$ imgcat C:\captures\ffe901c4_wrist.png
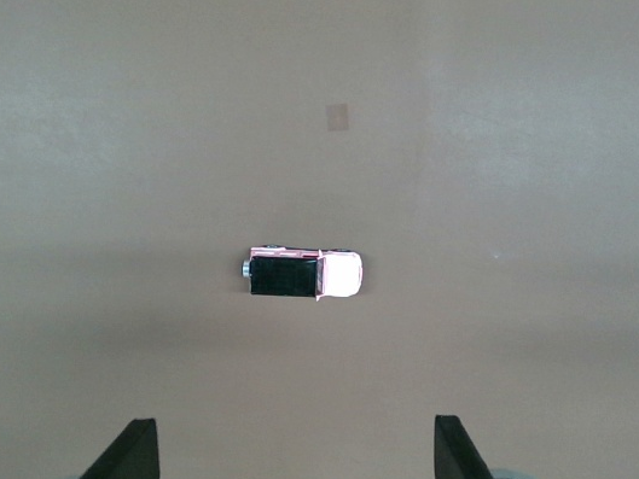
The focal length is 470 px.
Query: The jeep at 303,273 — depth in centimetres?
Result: About 50 centimeters.
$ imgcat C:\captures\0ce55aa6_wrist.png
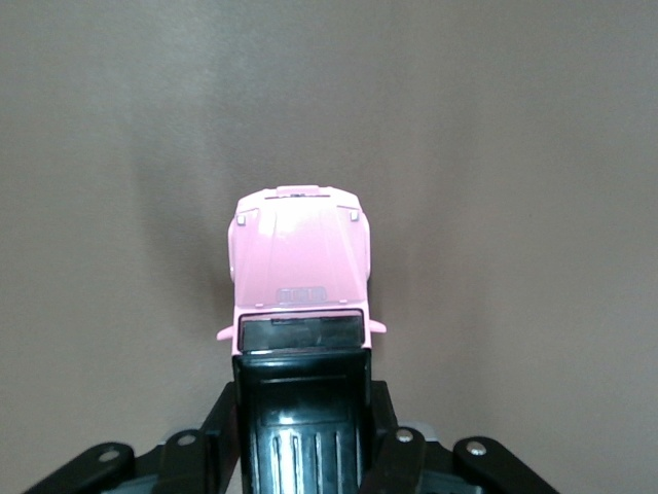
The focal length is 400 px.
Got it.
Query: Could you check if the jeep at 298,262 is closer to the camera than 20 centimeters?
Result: Yes.
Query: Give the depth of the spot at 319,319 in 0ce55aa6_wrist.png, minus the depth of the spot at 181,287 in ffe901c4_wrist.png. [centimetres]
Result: -42 centimeters.
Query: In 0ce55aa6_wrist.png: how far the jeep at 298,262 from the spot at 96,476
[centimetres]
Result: About 8 centimeters.
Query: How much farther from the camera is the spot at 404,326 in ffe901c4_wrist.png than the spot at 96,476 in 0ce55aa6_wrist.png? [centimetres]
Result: 46 centimeters.
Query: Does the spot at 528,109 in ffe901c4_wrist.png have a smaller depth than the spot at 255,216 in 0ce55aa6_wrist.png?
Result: No.
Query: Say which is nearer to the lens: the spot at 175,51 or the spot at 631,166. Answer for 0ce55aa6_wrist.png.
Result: The spot at 175,51.
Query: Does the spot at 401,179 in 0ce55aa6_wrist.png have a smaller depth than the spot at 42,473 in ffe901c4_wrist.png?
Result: Yes.
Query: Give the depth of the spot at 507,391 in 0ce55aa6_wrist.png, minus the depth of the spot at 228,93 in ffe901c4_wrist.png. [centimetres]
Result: -33 centimeters.
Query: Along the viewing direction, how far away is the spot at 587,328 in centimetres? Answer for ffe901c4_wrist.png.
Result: About 56 centimeters.
